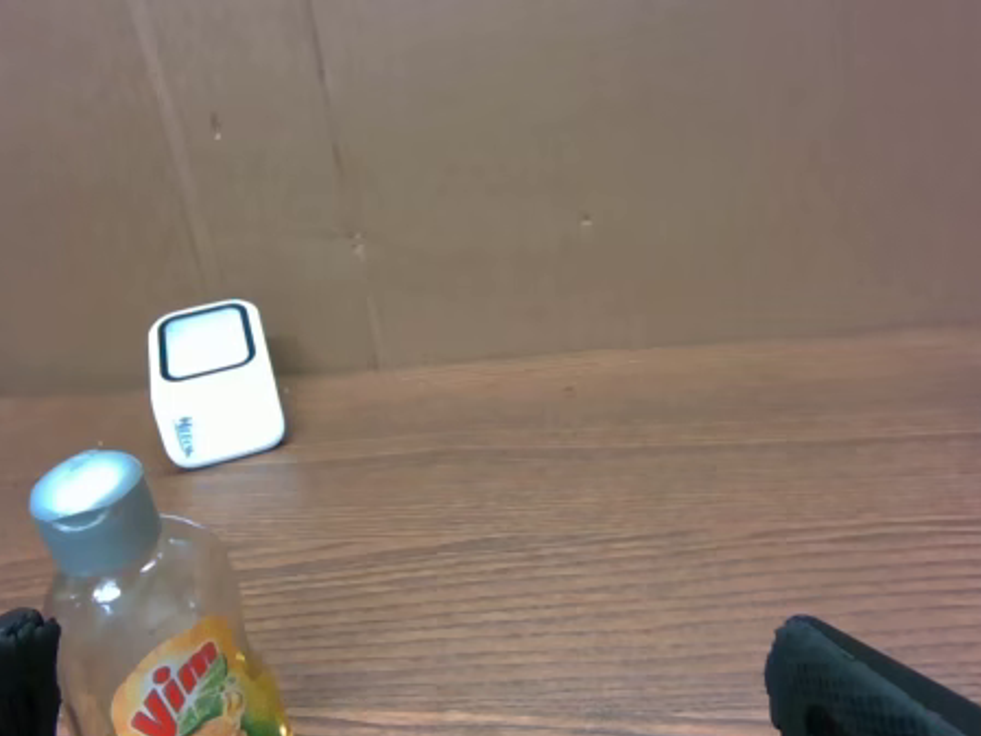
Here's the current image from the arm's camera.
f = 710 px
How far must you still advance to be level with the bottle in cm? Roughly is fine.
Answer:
8
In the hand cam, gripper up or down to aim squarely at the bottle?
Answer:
down
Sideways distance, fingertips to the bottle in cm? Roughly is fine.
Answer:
left 8
